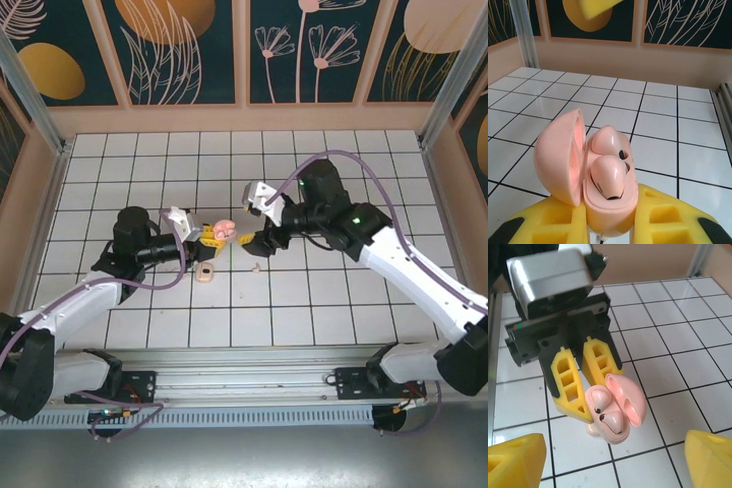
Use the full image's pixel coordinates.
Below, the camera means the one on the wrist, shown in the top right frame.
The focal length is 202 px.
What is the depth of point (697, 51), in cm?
64.9
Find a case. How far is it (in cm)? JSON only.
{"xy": [610, 204], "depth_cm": 6.8}
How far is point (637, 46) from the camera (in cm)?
69.5
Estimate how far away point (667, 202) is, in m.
0.071
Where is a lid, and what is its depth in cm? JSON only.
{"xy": [560, 158], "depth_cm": 6.6}
